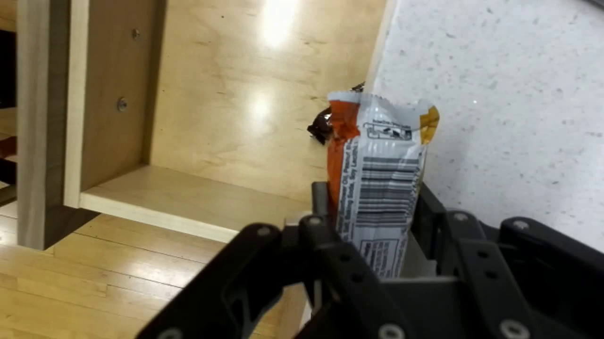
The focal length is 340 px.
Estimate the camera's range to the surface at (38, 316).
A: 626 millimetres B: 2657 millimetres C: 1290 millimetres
C
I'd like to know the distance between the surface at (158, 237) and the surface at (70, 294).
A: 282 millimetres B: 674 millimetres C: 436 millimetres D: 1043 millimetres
C
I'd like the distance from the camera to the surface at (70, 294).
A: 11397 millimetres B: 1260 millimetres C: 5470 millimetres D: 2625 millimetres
B
